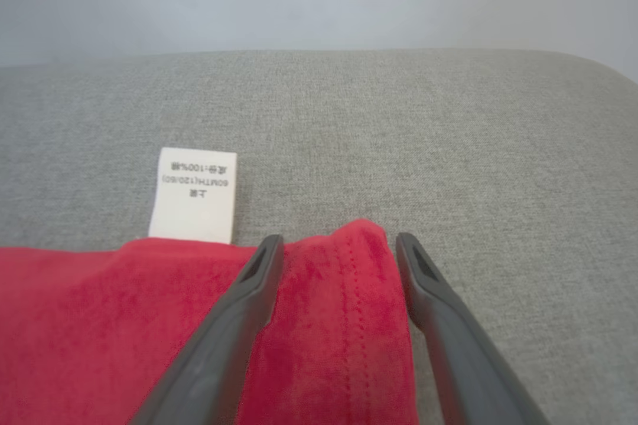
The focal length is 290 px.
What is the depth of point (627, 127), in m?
0.174
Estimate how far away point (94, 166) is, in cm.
12.5
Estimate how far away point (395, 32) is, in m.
0.334
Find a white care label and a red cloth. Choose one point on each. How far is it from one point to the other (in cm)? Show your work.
White care label: at (195, 195), depth ~ 10.0 cm
Red cloth: at (87, 316), depth ~ 8.3 cm
Gap in the image plane ~ 4.5 cm
Depth gap = 10.0 - 8.3 = 1.7 cm
Straight-line distance = sqrt(gap in the image plane**2 + depth gap**2) = sqrt(4.5**2 + 1.7**2) = 4.8 cm
